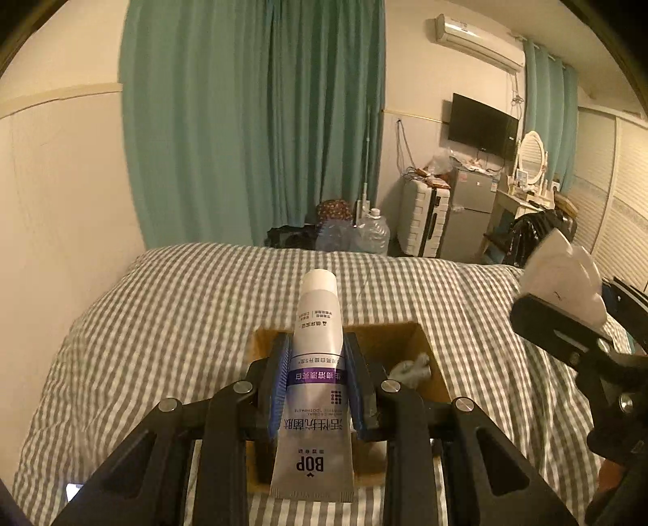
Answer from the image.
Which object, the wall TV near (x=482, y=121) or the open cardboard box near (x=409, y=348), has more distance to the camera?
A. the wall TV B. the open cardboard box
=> A.
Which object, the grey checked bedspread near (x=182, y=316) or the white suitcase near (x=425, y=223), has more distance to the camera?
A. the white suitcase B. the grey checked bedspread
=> A.
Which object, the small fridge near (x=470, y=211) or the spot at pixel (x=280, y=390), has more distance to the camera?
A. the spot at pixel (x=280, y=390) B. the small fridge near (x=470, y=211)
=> B.
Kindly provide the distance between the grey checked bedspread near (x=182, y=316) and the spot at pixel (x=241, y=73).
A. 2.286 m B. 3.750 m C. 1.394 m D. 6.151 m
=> C.
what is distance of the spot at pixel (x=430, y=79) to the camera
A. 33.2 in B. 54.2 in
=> B.
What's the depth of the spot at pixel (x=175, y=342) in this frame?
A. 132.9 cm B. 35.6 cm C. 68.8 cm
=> B.
